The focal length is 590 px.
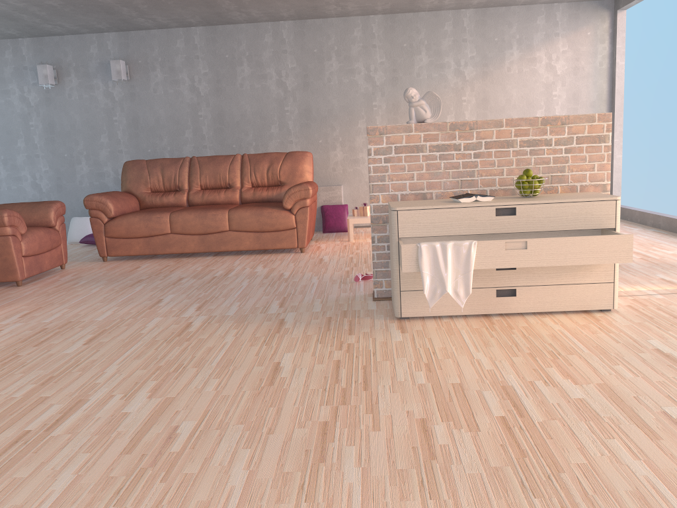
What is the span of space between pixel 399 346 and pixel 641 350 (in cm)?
105

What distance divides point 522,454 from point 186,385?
4.42ft

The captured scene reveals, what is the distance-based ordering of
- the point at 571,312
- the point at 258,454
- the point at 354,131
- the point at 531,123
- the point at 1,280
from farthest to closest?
the point at 354,131, the point at 1,280, the point at 531,123, the point at 571,312, the point at 258,454

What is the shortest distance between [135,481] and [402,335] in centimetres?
154

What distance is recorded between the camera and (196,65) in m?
6.98

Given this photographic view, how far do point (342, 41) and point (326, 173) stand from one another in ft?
5.08

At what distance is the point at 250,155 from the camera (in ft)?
20.5

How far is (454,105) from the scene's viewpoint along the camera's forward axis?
6928mm

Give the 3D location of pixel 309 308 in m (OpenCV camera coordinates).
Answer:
(-0.18, 0.33, 3.52)

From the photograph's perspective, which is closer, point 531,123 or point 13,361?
point 13,361

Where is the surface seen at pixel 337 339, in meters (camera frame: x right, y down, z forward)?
(0.00, 0.42, 2.90)

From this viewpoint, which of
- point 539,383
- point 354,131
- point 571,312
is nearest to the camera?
point 539,383

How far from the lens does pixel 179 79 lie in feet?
23.0

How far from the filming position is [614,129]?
22.3 feet

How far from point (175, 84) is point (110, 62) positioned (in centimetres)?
82

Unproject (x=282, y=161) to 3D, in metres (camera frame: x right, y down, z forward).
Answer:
(-0.59, -0.98, 6.16)

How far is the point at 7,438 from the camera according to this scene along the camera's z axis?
2.01m

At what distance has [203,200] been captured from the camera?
6072mm

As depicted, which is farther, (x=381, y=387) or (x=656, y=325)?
(x=656, y=325)

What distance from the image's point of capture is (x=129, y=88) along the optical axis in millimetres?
7063

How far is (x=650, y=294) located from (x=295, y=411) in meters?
2.42

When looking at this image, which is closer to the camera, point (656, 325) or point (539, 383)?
point (539, 383)

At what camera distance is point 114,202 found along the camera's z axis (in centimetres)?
564
